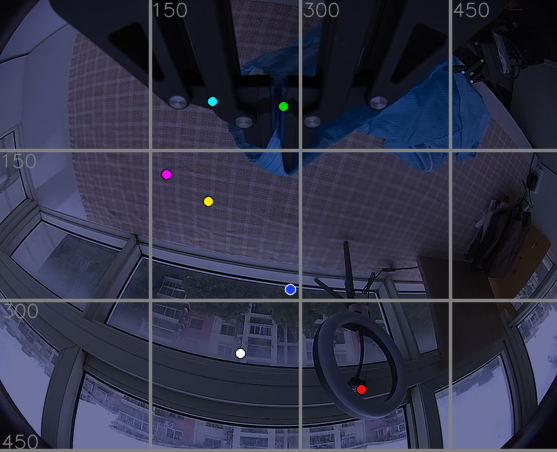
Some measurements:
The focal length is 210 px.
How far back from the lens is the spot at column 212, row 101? 6.9 centimeters, roughly.
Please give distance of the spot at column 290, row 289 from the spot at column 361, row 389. Straight line: 39.3 centimeters.
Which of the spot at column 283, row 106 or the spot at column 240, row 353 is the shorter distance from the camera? The spot at column 283, row 106 is in front.
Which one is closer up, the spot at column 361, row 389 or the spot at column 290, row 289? I'd say the spot at column 361, row 389.
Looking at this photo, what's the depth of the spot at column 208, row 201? Approximately 52.3 centimeters.
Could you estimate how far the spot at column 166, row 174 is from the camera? The spot at column 166, row 174 sits about 47.8 centimeters away.
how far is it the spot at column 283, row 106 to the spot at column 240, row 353 I get 53.6 centimeters.
